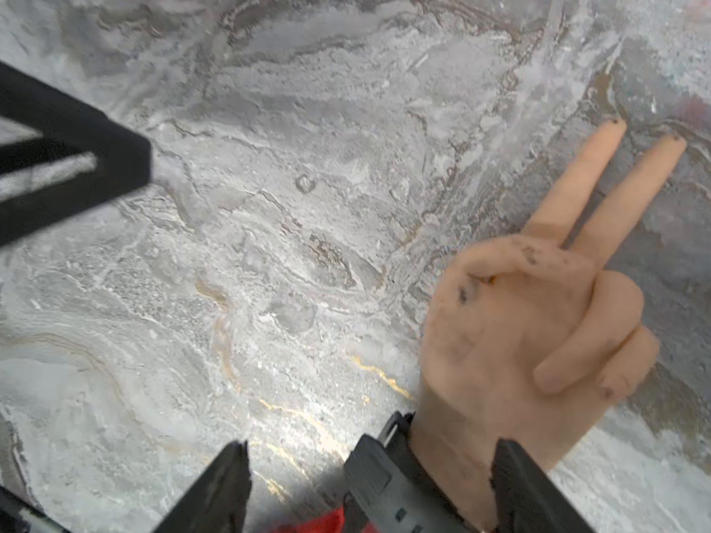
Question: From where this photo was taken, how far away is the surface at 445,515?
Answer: 5.8 inches.

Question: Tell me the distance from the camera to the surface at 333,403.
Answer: 9.3 inches.

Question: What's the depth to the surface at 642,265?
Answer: 7.8 inches.

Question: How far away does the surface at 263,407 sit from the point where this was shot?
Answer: 9.7 inches.

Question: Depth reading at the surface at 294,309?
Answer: 9.8 inches.

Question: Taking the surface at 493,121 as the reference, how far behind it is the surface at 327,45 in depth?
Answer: 1.4 inches.

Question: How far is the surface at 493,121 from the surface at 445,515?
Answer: 7.5 inches.

